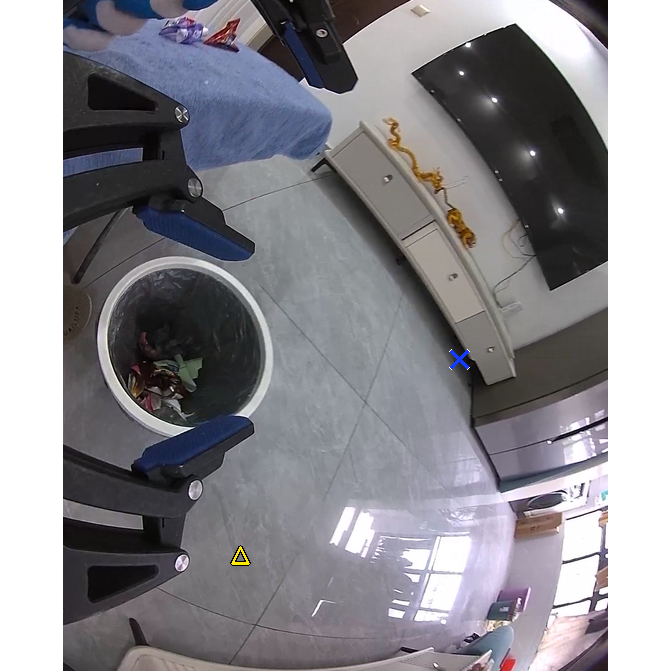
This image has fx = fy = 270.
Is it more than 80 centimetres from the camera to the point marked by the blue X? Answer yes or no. yes
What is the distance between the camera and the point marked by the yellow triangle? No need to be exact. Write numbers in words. forty-five centimetres
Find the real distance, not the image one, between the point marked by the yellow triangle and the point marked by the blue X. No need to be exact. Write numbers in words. one hundred eighty-six centimetres
